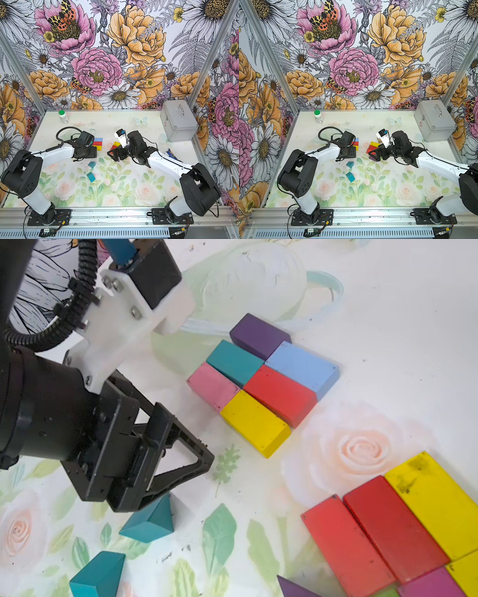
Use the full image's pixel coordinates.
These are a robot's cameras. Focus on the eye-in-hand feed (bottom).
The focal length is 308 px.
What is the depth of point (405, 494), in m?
0.198
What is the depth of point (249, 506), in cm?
25.3
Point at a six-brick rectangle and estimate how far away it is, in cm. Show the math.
Location: (261, 382)
Opposite edges: (226, 421), (294, 345)
Size in pixels = sqrt((294 - 226)^2 + (421 - 345)^2) = 102 px
True size: about 9.0 cm
Distance = focal length * true size / size in pixels = 308 * 9.0 / 102 = 27.2 cm
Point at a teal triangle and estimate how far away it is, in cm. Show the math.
Location: (149, 520)
Opposite edges: (128, 537), (171, 512)
Size in pixels = sqrt((171 - 128)^2 + (537 - 512)^2) = 50 px
True size: about 4.1 cm
Distance = focal length * true size / size in pixels = 308 * 4.1 / 50 = 25.3 cm
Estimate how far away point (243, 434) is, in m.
0.266
